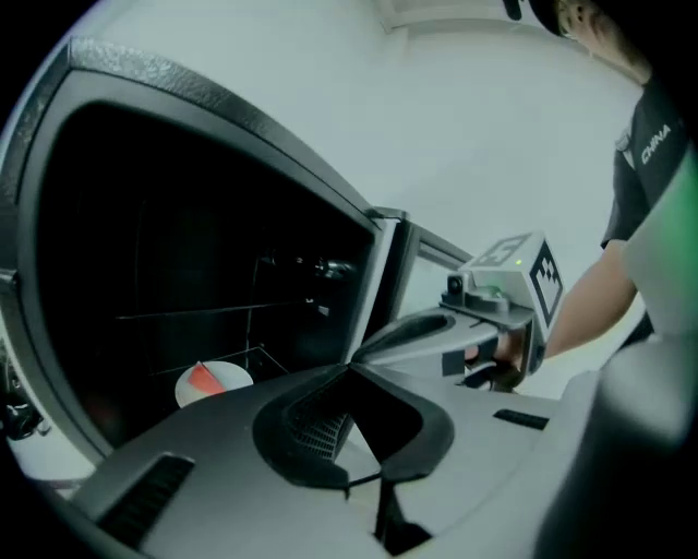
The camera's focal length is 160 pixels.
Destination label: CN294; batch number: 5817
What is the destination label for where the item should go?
The destination label is CN294.

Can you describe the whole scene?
A fisheye view shows a gripper in front of an open, dark, box-like appliance with a round white dish and something red inside. On the right, a person in a dark shirt is holding another gripper device that has a black and white marker cube on it. The wall behind is plain and pale.

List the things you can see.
Gripper, dark open appliance, white plate, red item, second gripper device, marker cube, person, pale wall.

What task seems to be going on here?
Opening or closing a dark cabinet or oven.

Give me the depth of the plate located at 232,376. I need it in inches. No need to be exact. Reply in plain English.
11in, roughly.

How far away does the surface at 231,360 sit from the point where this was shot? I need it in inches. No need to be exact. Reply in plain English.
Its depth is about 15in.

